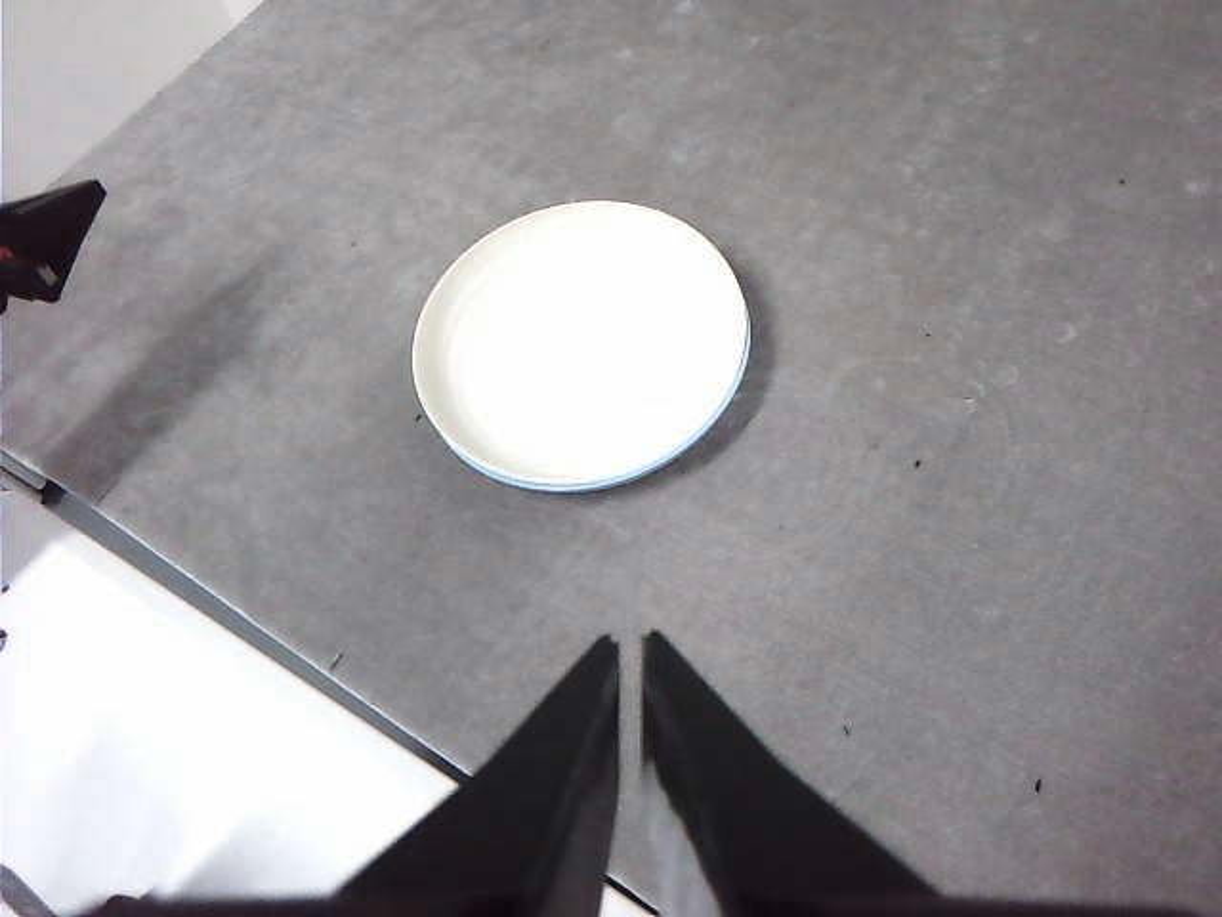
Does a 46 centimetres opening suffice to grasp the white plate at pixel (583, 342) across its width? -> Yes
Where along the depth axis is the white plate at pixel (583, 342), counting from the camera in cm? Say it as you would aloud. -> Fifty-four centimetres
